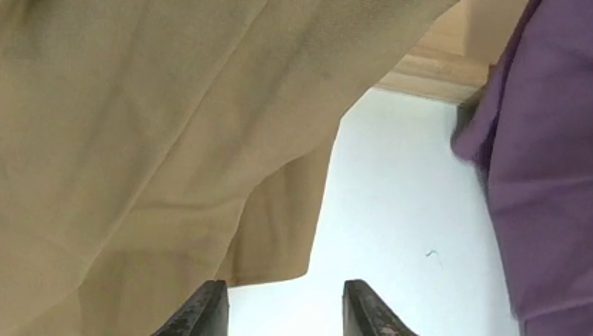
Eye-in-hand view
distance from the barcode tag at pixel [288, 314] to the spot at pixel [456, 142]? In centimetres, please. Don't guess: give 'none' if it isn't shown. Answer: none
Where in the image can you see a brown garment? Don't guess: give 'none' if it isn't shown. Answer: [106, 83]
